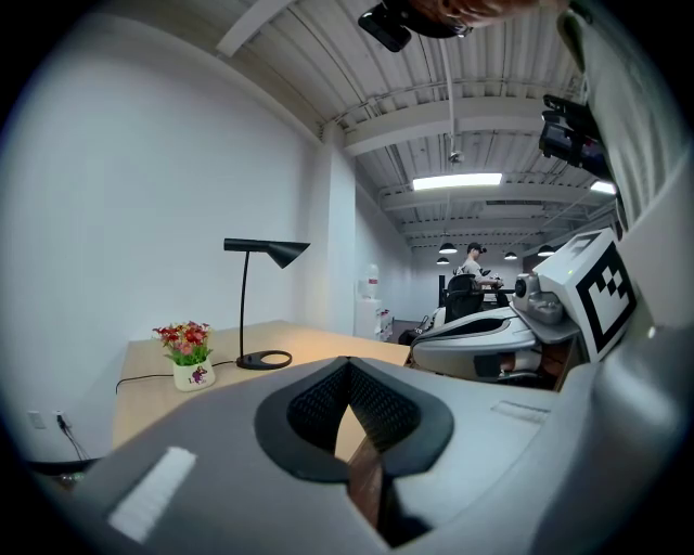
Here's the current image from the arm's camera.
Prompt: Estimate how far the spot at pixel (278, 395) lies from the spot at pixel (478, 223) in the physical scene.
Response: 5.55 meters

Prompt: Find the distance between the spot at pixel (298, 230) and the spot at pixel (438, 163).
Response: 2.67 meters

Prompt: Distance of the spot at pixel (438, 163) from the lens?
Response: 2.27 meters

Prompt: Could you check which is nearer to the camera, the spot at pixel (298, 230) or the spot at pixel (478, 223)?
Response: the spot at pixel (298, 230)

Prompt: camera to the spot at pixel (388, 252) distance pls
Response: 3.99 meters

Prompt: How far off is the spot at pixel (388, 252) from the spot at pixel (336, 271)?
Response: 2.77 meters

